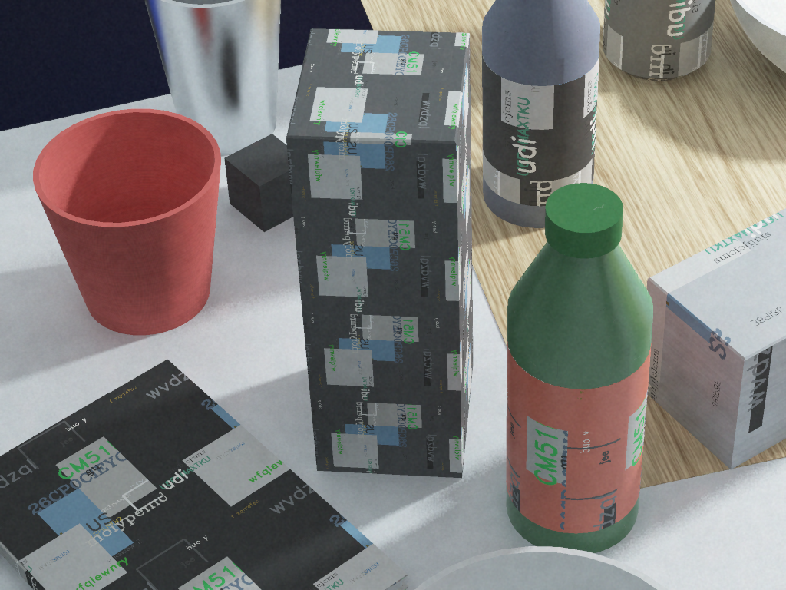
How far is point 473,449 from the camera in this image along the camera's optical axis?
885 mm

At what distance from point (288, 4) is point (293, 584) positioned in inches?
29.75

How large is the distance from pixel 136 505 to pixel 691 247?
1.043 feet

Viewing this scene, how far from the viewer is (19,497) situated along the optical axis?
0.861m

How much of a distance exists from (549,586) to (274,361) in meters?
0.205

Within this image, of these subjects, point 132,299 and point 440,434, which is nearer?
point 440,434

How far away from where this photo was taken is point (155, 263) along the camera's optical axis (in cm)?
90.8

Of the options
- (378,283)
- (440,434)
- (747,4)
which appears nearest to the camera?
(378,283)

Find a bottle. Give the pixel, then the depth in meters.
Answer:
[577, 379], 0.762 meters

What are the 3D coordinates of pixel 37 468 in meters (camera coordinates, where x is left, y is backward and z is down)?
(0.162, -0.874, 0.079)

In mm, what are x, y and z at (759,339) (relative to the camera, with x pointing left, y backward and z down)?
(-158, -830, 19)

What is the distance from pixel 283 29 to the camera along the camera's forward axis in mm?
1502

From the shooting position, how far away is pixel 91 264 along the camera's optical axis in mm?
912

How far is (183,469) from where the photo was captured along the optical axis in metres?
0.870

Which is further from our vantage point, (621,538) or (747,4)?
(747,4)

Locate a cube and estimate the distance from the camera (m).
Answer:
(261, 182), 0.985 m

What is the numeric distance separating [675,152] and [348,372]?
29.1 centimetres

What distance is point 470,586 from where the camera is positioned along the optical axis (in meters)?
0.788

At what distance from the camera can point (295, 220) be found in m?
0.776
